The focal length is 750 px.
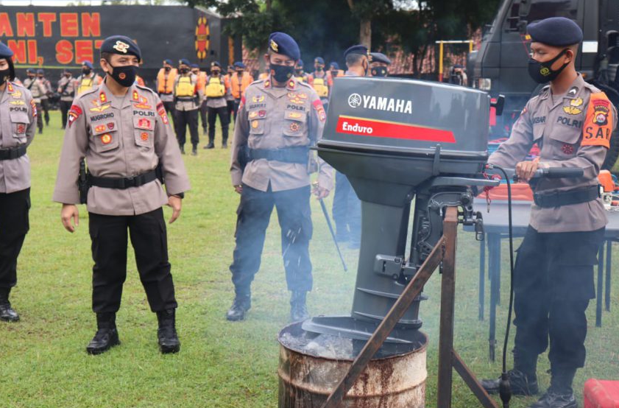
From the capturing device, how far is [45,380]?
13.6 feet

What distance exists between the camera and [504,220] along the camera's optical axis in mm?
4341

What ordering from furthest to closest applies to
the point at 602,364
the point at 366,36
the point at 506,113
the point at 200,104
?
the point at 366,36 > the point at 200,104 > the point at 506,113 > the point at 602,364

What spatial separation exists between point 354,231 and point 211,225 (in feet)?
5.89

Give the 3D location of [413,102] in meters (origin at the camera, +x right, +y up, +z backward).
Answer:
(0.39, 0.39, -2.85)

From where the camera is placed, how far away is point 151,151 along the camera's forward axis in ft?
14.5

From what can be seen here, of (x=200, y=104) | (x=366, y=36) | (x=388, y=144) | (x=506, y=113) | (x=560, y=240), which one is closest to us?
(x=388, y=144)

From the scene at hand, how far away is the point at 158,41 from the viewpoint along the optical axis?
30.5 meters

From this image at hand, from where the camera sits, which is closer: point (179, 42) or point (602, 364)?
point (602, 364)

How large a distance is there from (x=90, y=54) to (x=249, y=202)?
2831 cm

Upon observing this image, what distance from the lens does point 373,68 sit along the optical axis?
29.3 ft

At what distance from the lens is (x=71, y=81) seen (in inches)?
863

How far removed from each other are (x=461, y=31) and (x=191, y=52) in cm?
1149

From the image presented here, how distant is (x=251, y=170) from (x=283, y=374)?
7.34ft

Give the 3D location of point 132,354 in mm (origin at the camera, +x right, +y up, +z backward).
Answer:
(-1069, -907, -4521)

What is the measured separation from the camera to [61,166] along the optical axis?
4.33 metres

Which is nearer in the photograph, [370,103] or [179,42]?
[370,103]

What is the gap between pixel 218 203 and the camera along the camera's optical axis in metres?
10.0

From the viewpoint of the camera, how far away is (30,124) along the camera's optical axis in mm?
5517

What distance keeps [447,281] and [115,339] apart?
2.69 m

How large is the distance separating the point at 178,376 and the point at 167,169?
1.23m

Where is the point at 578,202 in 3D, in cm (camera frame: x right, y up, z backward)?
(127, 1, -353)

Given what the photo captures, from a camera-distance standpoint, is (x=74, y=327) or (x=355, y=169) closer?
(x=355, y=169)
